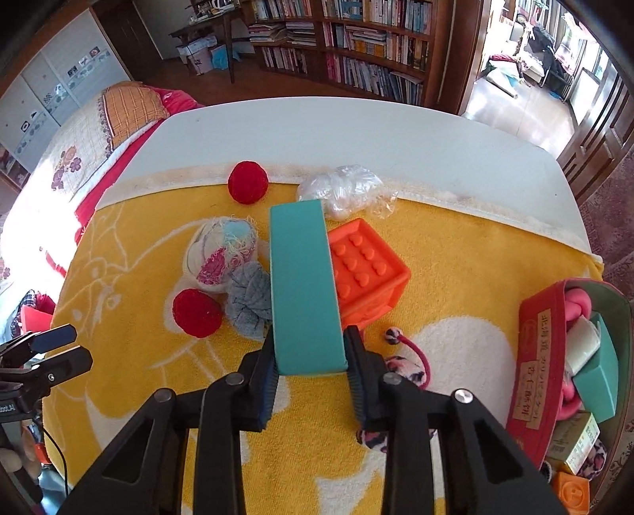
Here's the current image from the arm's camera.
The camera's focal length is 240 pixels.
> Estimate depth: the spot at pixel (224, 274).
Approximately 17.1 cm.
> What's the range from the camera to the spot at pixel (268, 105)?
The camera is 32.8 cm from the spot at pixel (268, 105).
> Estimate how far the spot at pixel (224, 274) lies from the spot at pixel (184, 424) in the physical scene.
Roughly 12.2 cm in a straight line.
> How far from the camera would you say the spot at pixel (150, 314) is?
Estimated at 20.4 cm.
